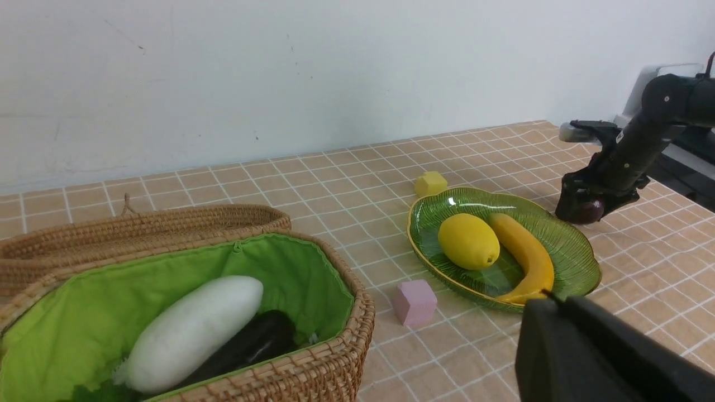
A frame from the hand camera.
Which sits further from the lens, point <470, 70> or point <443, 333>?
1: point <470, 70>
2: point <443, 333>
Answer:
1
Farther one, point <216, 362> or point <136, 191>?
1: point <136, 191>
2: point <216, 362>
Answer:
1
Work out how far point <692, 188> is from the camera's viewpoint.
1: 194.3 cm
2: 121.2 cm
Answer:
2
So how far away from us is point <419, 384> in this picture?
1: 50.3 cm
2: 32.0 cm
3: 20.4 cm
4: 79.0 cm
Answer:
1
I need the actual distance from point <136, 191> to point <470, 70>, not the on-screen one.
1: 131.4 cm
2: 64.2 cm
3: 268.7 cm
Answer:
2
